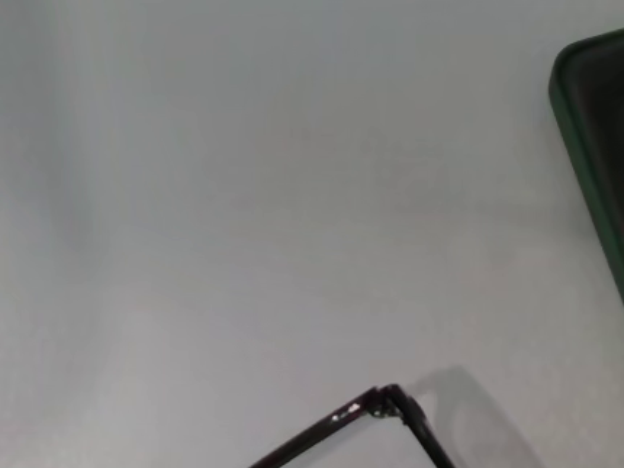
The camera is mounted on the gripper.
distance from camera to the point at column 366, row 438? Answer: Approximately 7.8 inches
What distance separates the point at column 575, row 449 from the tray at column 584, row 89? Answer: Approximately 3.2 inches
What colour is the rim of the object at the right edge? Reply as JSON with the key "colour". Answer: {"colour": "dark green"}
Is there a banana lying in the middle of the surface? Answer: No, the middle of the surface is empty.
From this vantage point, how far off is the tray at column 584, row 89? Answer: Approximately 8.0 inches
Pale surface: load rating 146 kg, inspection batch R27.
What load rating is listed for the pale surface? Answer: 146 kg
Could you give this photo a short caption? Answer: Objects at the edges of a pale surface
